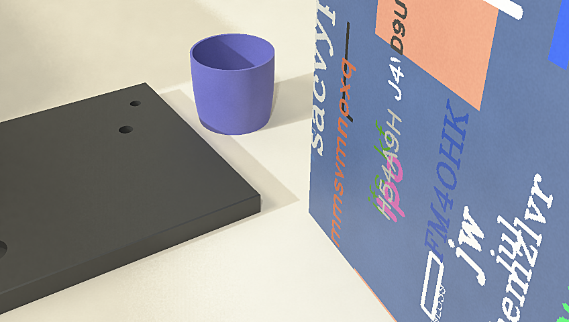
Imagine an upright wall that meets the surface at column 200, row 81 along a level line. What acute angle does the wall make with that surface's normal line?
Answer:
About 89°
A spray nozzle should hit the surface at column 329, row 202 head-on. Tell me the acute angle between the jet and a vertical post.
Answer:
About 90°
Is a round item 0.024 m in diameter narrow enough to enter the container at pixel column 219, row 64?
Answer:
Yes
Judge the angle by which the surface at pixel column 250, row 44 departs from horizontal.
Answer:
About 90°
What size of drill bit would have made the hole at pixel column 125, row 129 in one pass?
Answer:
About 0.007 m
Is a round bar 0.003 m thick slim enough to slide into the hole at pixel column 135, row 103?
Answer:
Yes
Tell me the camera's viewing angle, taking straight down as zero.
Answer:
About 55°
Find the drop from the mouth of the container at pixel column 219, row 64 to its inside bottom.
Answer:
About 0.028 m
